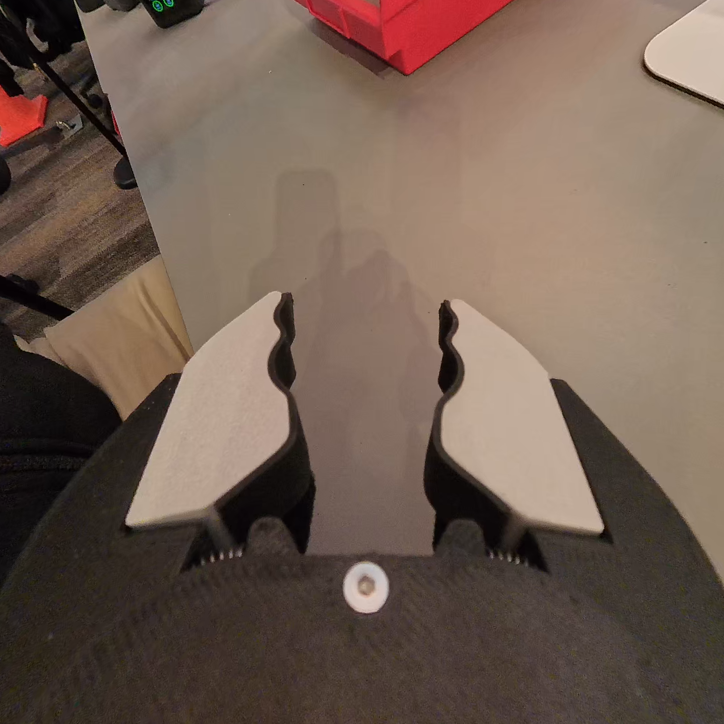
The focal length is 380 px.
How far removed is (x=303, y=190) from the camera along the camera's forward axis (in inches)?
11.75

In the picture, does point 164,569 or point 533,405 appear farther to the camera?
point 533,405

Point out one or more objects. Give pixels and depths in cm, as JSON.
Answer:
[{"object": "grey table", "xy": [500, 196], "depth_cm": 24.0}]

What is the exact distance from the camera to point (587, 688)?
0.146 ft

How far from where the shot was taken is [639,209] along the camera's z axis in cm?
20.9

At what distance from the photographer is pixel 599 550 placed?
60mm

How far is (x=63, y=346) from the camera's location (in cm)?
32.8

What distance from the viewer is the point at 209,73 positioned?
41.3 centimetres

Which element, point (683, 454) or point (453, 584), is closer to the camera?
point (453, 584)

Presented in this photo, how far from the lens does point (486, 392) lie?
0.283ft

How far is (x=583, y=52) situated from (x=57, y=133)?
9.268ft

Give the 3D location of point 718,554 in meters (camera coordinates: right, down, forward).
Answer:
(0.143, 0.076, 0.156)

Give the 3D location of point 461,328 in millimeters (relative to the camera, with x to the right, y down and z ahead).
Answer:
(29, -10, 106)

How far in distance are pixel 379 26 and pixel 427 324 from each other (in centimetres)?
23.7

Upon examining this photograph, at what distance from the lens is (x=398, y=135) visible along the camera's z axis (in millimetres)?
288

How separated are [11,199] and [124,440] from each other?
106.20 inches

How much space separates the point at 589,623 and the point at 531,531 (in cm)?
1.5

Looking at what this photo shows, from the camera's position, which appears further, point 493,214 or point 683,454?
point 493,214
